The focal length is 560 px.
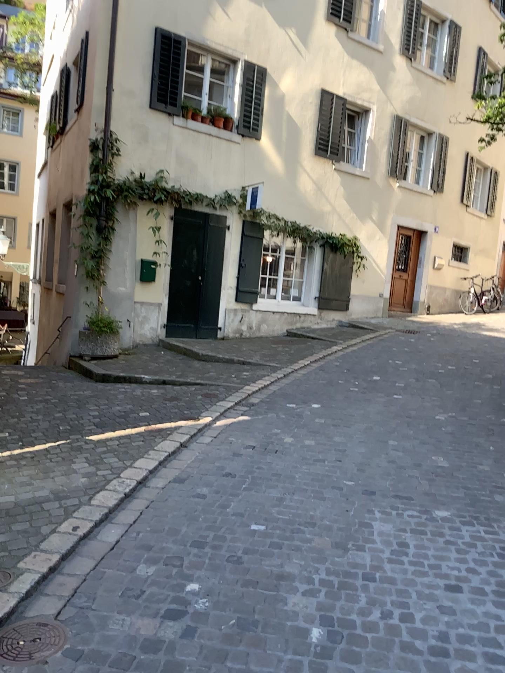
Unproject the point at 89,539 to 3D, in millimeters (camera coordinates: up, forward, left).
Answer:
(-1109, 3010, 890)

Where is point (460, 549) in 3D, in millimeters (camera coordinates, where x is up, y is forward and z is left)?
(-1205, 3111, -1158)

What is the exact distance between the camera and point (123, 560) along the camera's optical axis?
9.28 ft

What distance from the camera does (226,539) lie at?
3107mm

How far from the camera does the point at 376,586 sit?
2701 mm

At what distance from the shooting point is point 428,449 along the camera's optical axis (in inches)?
190

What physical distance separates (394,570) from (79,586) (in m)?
1.56

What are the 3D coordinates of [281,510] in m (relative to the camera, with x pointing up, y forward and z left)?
(-1.11, 3.51, -0.18)

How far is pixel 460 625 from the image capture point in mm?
2420

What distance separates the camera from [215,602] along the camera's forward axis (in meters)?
2.51

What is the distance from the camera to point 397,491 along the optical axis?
389 cm

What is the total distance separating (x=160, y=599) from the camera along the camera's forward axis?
2.52 metres

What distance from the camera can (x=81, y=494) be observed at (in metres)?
3.53

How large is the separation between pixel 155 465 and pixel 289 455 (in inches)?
43.6

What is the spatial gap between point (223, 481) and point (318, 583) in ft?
4.47
